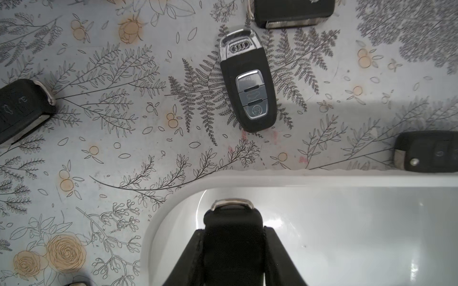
From this photo, how wide is the Audi-style fob at pixel (245, 69)?
4 cm
